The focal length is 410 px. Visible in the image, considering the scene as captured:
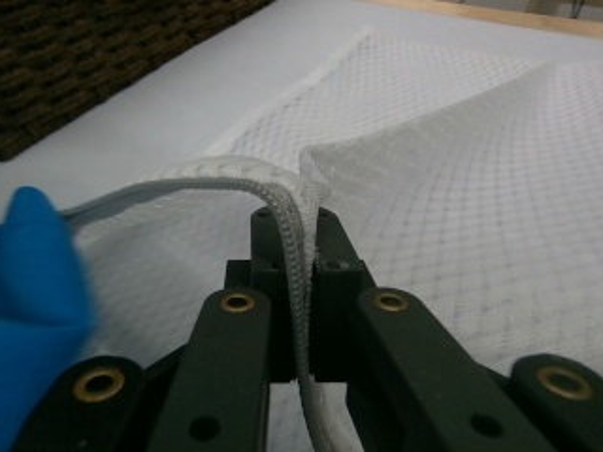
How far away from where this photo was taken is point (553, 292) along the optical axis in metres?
0.17

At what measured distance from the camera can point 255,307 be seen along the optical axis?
71 mm

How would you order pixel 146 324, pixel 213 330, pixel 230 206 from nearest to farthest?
pixel 213 330, pixel 146 324, pixel 230 206

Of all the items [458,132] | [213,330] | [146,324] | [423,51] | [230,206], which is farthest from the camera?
[423,51]

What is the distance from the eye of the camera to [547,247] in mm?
181

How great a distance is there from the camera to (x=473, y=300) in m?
0.17

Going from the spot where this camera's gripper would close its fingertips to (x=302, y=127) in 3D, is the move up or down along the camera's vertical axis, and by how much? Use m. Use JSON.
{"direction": "up", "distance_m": 0.066}

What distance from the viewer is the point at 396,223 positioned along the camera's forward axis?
0.633 feet

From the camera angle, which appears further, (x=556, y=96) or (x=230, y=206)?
(x=556, y=96)

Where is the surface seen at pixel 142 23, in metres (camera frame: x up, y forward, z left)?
(0.147, 0.286, 0.115)

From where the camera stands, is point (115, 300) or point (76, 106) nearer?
point (115, 300)

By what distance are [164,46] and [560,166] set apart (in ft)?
0.91

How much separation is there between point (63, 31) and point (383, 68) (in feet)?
0.70

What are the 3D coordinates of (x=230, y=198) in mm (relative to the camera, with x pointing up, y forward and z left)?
(14, 203, 36)

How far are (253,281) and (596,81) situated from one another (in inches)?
11.22

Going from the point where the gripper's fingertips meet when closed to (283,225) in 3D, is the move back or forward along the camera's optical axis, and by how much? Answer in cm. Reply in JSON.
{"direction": "back", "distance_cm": 2.6}

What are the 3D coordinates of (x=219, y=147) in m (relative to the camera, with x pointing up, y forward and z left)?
(0.046, 0.240, 0.049)

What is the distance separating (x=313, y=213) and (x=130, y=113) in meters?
0.22

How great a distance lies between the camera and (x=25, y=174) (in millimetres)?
231

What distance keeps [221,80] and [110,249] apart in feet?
0.55

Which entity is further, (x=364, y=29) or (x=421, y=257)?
(x=364, y=29)

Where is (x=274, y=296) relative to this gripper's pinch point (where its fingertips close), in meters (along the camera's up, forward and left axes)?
(-0.008, -0.032, 0.005)

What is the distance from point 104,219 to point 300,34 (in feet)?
0.78

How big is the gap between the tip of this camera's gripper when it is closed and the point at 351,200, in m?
0.09

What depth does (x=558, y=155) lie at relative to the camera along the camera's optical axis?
224mm

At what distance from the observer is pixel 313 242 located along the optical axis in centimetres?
8.9

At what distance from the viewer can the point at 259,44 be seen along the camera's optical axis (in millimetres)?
337
